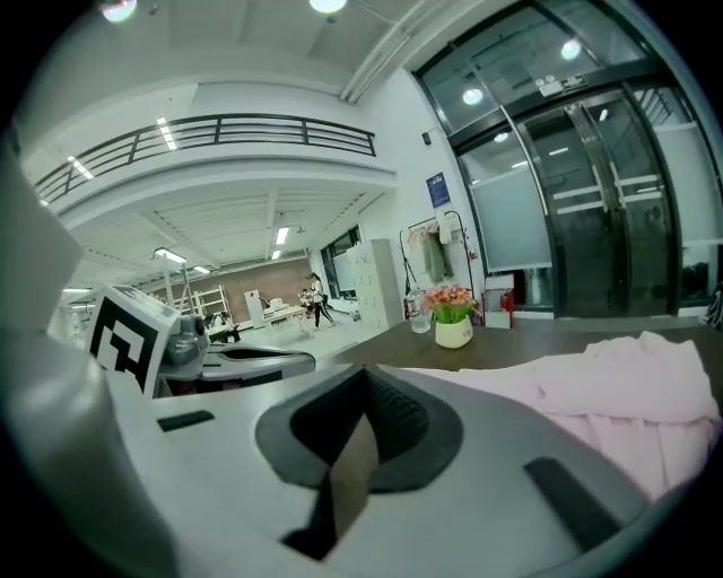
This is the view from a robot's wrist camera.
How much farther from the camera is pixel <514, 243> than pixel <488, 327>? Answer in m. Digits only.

1.24

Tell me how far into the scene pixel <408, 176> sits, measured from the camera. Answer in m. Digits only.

2.46

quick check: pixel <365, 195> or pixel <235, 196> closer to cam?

pixel <235, 196>

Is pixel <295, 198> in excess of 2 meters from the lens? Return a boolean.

true

